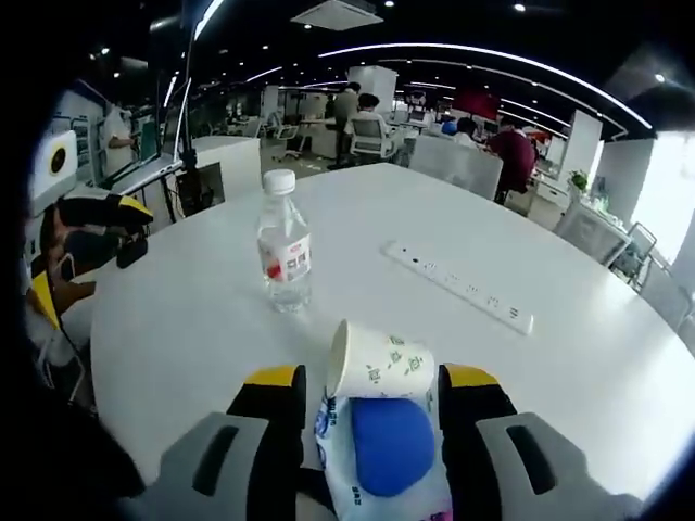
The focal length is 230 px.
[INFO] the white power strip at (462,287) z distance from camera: 374 millimetres
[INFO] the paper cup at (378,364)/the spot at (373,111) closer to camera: the paper cup at (378,364)
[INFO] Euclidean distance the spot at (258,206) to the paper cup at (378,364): 518 millimetres
